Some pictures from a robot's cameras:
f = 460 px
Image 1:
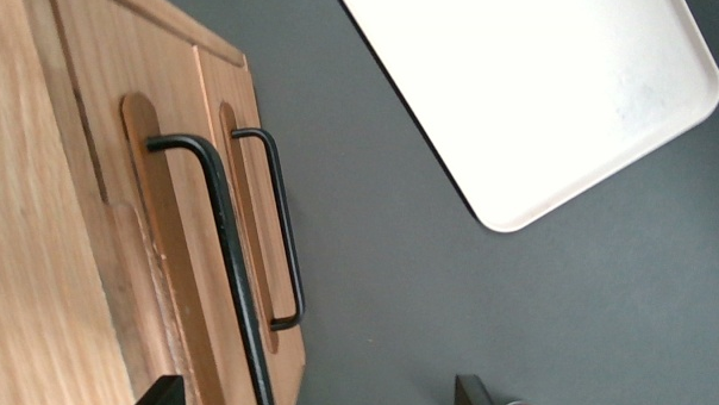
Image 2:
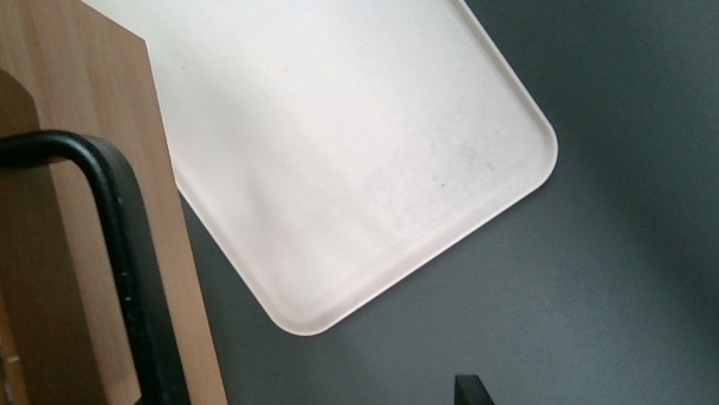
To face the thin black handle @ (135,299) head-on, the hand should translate 4.1 centimetres left and 4.1 centimetres up.
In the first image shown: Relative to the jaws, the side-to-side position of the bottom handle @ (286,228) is 3.7 centimetres left.
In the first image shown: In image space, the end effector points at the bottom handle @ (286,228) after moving up.
